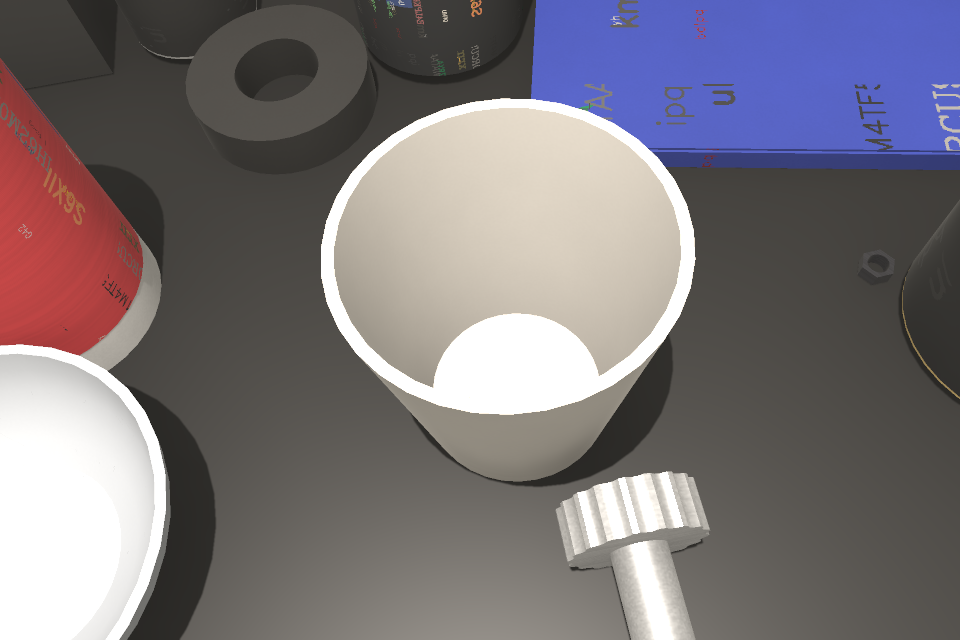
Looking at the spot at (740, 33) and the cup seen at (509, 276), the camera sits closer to the cup seen at (509, 276).
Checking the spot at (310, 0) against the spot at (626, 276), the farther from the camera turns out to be the spot at (310, 0).
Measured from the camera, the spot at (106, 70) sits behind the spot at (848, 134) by 5.0 centimeters.
